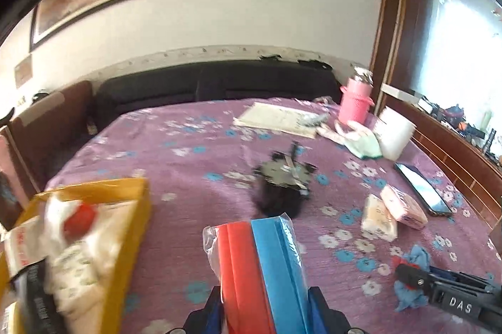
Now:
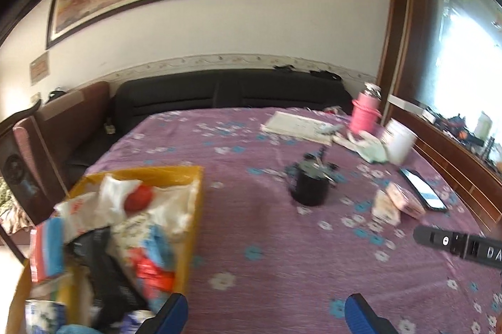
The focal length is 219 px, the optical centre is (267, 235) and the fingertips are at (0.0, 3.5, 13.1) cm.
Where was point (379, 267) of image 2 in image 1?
[367, 305]
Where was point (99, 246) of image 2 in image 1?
[34, 286]
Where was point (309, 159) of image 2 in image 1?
[278, 159]
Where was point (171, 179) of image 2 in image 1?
[116, 194]
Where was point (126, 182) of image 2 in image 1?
[67, 203]
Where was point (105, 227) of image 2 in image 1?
[41, 261]
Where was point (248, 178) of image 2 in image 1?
[204, 185]
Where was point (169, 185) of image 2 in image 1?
[115, 201]
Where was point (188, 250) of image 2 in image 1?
[118, 290]
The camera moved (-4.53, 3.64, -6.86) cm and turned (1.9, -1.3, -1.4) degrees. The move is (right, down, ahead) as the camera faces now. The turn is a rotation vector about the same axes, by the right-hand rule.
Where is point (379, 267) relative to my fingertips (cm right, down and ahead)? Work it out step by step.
Match in image 1: (367, 305)
Lens distortion: too large to triangulate
Depth by eye ≈ 25.8 cm
Right of the camera ≈ 14.8 cm
Down from the camera ≈ 4.2 cm
From the fingertips = (right, down, depth) - fingertips = (14.8, 4.2, 25.8) - (0.0, 3.5, 13.1) = (14.8, 0.7, 12.7) cm
Between the fingers? no
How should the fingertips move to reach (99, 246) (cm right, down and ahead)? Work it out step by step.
Match in image 1: (34, 286)
Lens distortion: too large to triangulate
Depth by eye ≈ 18.3 cm
Right of the camera ≈ -18.0 cm
Down from the camera ≈ 1.2 cm
From the fingertips = (right, down, depth) - fingertips = (-18.0, 1.2, 18.3) - (0.0, 3.5, 13.1) = (-18.0, -2.3, 5.2) cm
Between the fingers? no
